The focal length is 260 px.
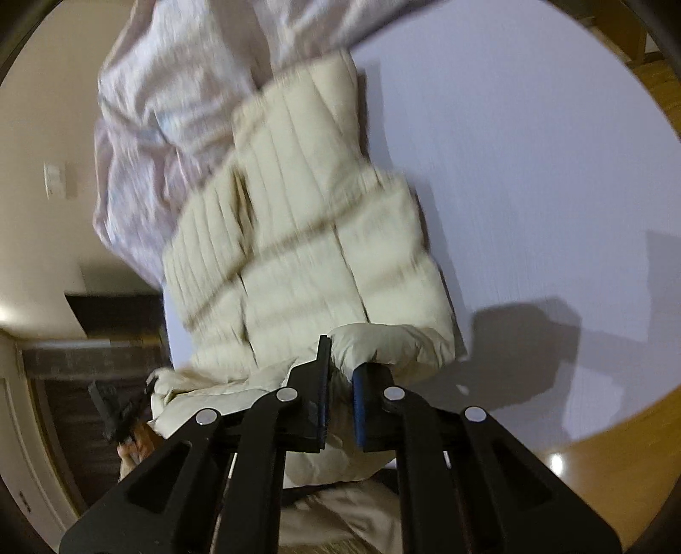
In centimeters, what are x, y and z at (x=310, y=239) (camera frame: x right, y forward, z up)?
(-3.0, 25.2, 4.1)

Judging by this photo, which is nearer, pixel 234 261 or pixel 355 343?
pixel 355 343

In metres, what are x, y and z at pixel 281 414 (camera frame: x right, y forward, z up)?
(-0.018, 0.070, -0.039)

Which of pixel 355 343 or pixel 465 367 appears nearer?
pixel 355 343

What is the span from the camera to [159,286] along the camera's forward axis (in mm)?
736

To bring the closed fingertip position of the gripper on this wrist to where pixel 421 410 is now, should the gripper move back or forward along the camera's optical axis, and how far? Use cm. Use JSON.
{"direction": "back", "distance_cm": 6.1}

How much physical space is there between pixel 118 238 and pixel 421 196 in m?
0.76

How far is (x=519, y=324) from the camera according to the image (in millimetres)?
145

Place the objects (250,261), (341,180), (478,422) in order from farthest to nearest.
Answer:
(250,261)
(341,180)
(478,422)

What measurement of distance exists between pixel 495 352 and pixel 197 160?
1.694 feet

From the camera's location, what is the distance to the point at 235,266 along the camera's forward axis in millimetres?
348

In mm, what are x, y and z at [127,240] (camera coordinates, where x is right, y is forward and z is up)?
(-588, 542, 113)

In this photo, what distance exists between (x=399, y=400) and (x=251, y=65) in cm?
40.1

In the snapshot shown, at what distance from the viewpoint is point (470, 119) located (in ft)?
0.51

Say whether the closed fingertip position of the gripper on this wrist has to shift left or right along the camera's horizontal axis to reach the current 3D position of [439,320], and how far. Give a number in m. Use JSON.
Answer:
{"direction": "right", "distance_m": 0.066}

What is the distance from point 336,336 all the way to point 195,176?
487mm

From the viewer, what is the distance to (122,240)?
0.54m

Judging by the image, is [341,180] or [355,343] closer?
[355,343]

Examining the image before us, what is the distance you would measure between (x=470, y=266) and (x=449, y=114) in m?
0.12

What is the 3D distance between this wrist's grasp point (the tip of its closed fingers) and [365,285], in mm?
90

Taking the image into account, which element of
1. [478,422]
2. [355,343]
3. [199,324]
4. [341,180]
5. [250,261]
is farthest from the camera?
[199,324]

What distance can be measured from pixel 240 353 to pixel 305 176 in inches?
9.63

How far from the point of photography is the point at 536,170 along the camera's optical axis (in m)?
0.13

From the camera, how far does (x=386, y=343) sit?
0.11 meters

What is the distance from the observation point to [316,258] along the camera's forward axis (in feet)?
0.81

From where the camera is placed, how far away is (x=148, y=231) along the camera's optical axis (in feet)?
1.73

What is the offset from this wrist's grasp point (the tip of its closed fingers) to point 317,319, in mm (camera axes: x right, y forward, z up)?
(-23, 113, 1)
